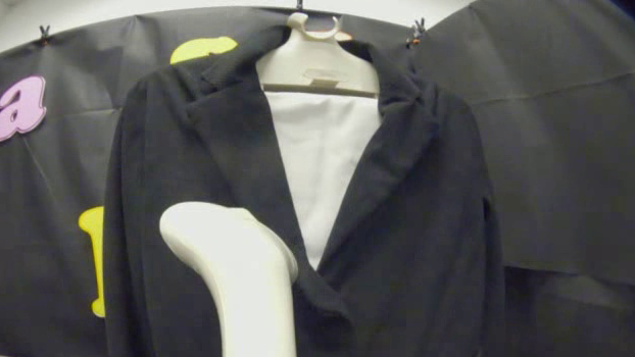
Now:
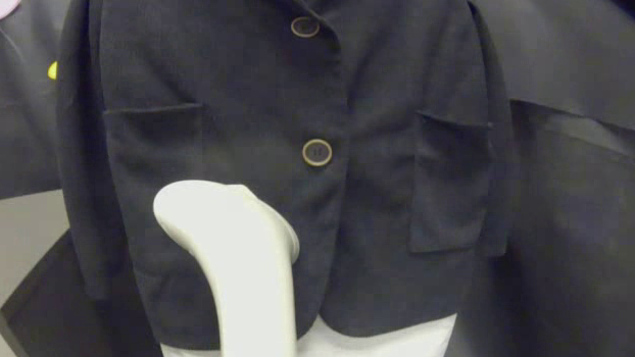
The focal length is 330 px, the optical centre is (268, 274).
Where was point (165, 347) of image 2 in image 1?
out of view
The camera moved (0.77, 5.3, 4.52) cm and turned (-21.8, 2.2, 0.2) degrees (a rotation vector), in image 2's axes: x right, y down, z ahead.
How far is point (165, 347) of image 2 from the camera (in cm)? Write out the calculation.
Same point in image 1: out of view, so can't triangulate
Depth by eye ≈ 30.6 cm
